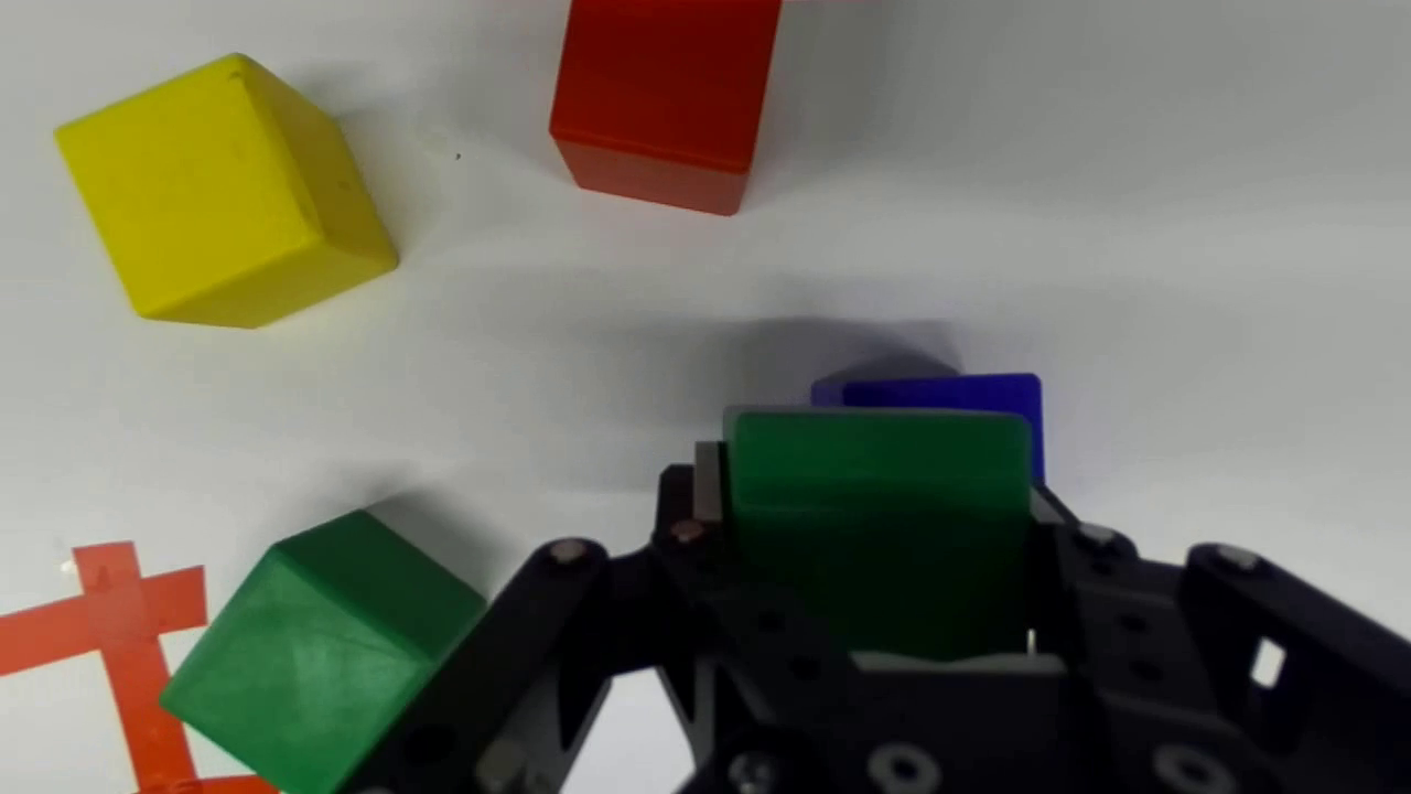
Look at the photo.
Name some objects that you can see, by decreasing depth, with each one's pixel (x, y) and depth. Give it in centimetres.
blue cube: [1020, 394], 18.4 cm
red block: [656, 100], 18.1 cm
yellow cube: [217, 193], 18.0 cm

